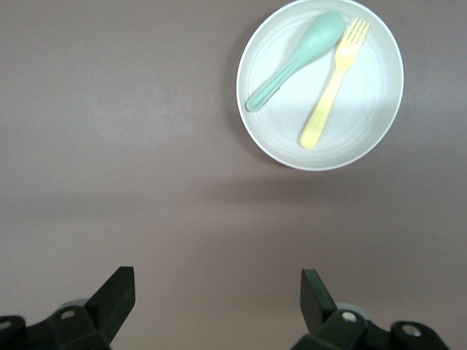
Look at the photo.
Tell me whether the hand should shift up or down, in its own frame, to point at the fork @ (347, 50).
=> up
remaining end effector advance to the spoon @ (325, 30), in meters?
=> 0.180 m
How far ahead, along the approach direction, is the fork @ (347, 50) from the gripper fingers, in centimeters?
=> 19.7 cm
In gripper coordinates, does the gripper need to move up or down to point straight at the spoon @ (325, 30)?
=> up
